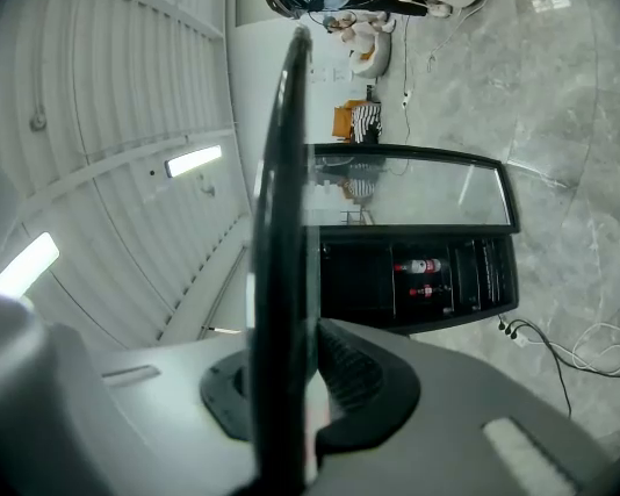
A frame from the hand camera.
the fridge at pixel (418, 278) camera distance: 0.75 m
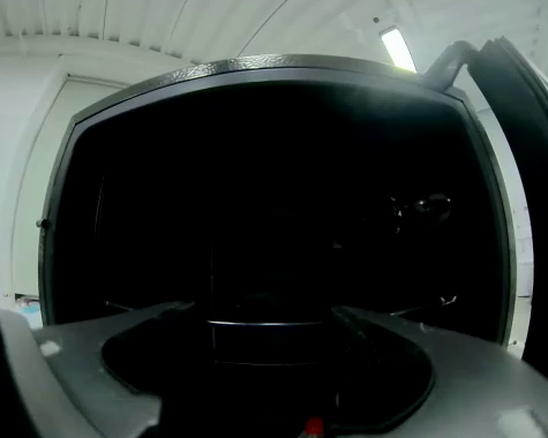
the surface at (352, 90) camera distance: 0.09 m
